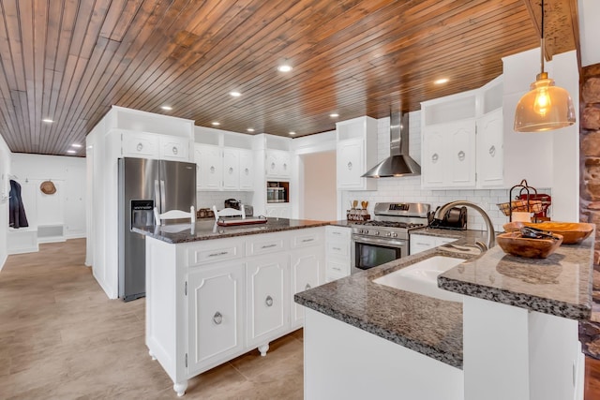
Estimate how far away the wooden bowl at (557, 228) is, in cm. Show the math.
Endpoints: (503, 227), (593, 231)
True size ≈ 35.3 cm
Size in pixels = √((593 − 503)² + (231 − 227)²) = 90 px
Focal length ≈ 300 px
Depth = focal length × true size ÷ size in pixels = 300 × 35.3 ÷ 90 = 117.7 cm
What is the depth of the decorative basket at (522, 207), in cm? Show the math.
Endpoints: (498, 209), (542, 205)
True size ≈ 26.7 cm
Size in pixels = √((542 − 498)² + (209 − 205)²) = 44 px
Depth = focal length × true size ÷ size in pixels = 300 × 26.7 ÷ 44 = 182.0 cm
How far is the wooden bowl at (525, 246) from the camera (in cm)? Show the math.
Endpoints: (496, 239), (561, 244)
True size ≈ 19.2 cm
Size in pixels = √((561 − 496)² + (244 − 239)²) = 65 px
Depth = focal length × true size ÷ size in pixels = 300 × 19.2 ÷ 65 = 88.6 cm
